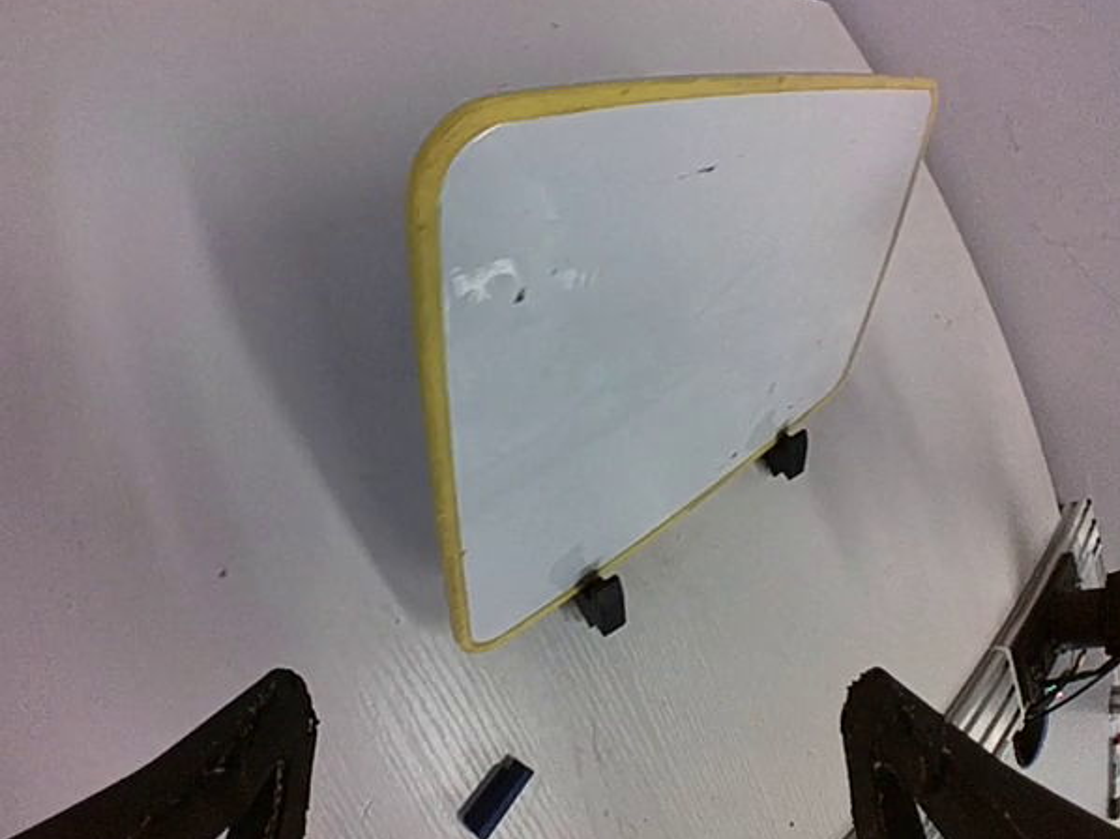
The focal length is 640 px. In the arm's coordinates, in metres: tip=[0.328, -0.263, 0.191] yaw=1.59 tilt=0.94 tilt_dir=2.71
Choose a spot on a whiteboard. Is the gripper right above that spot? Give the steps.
Whiteboard: at (650, 257)
Going straight down, the gripper lands at: (359, 647)
Gap right in the picture ≈ 0.043 m
Gap up in the picture ≈ 0.116 m
Picture right, in the arm's axes = (cos(yaw), sin(yaw)) = (cos(1.59), sin(1.59)) = (-0.019, 1.000)
Picture up, in the arm's axes = (-sin(yaw), cos(yaw)) = (-1.000, -0.019)
Move = gap right × picture right + gap up × picture up = 0.043 × (-0.019, 1.000) + 0.116 × (-1.000, -0.019) = (-0.117, 0.041) m
New position = tip + move = (0.328, -0.263) + (-0.117, 0.041) = (0.211, -0.222) m
Distance to move = √((-0.117)² + 0.041²) = 0.124 m
Lined up (within 0.02 m)? 0.124 ≥ 0.02, so no
